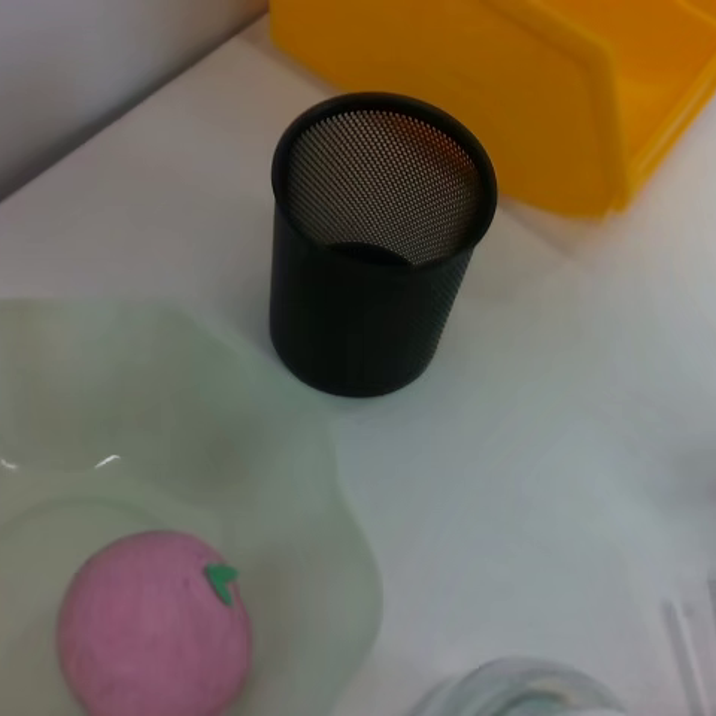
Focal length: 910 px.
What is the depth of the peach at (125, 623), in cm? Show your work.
Physical size: about 6.3 cm
Endpoints: (57, 623), (249, 623)
Size in pixels = 249 - 57 = 192 px
Distance = focal length * physical size / size in pixels = 910 * 6.3 / 192 = 29.9 cm
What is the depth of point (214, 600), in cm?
30.6
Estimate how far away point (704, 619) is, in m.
0.374
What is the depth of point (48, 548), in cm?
35.6
